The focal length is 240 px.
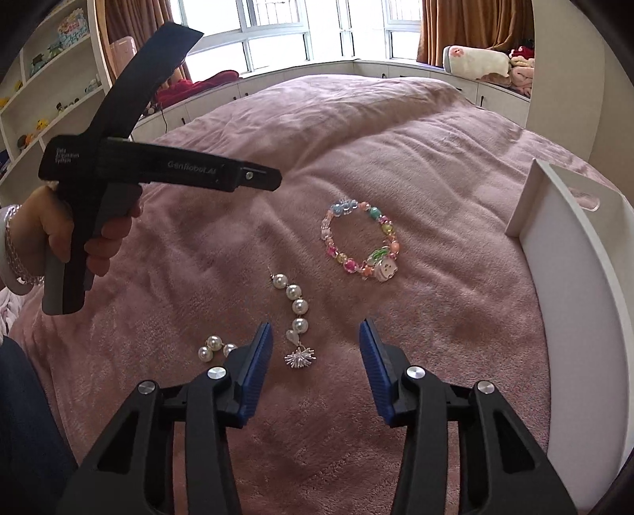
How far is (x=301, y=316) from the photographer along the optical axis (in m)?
0.176

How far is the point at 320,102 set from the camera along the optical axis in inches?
15.78

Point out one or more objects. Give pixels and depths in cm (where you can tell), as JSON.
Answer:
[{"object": "white tray", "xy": [575, 317]}, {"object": "pearl earring", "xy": [300, 325], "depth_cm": 16.8}, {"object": "colourful bead bracelet", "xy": [359, 242]}]

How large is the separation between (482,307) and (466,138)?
320mm

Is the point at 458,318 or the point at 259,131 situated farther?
the point at 259,131

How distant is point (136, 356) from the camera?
0.499ft

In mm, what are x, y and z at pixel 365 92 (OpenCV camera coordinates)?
(103, -360, 413)

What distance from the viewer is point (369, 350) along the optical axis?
9.7 centimetres

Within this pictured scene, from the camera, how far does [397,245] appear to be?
19.9 centimetres

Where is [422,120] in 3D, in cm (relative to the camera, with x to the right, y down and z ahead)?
(20.4, -27.7, 37.9)

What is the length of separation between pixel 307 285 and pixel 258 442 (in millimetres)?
123

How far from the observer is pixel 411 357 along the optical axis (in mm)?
150

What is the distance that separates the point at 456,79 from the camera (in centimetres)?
102.6

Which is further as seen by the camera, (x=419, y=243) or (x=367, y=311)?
(x=419, y=243)

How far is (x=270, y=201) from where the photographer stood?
259 mm

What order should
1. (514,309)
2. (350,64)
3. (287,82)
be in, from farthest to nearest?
(350,64), (287,82), (514,309)

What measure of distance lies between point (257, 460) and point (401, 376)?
0.396 ft

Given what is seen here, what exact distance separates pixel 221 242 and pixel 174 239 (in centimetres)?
6.1
